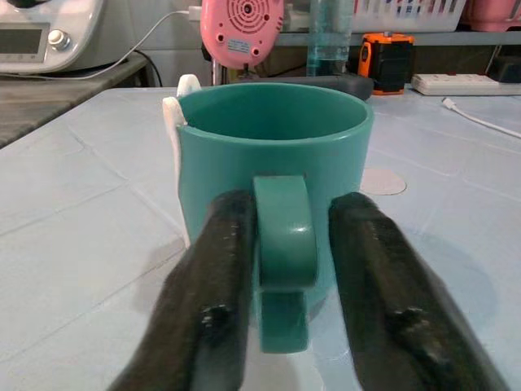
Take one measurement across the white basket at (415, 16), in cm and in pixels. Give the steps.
Actual size ≈ 17.5 cm
Endpoints: (353, 16), (459, 16)
Size in the image = 459 - 353 = 106 px
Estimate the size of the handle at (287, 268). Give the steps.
Actual size ≈ 5.6 cm
Endpoints: (284, 176), (290, 351)
Size in the image = √((290 - 284)² + (351 - 176)²) = 175 px
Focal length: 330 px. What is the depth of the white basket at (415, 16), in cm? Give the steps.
Distance from the camera = focal length × actual size / size in the image = 330 × 17.5 / 106 = 54.5 cm
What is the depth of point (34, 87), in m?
0.60
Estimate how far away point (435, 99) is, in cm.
49.8
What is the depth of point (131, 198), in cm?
25.6
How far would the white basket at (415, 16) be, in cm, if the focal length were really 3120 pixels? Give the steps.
Distance from the camera = focal length × actual size / size in the image = 3120 × 17.5 / 106 = 515.1 cm
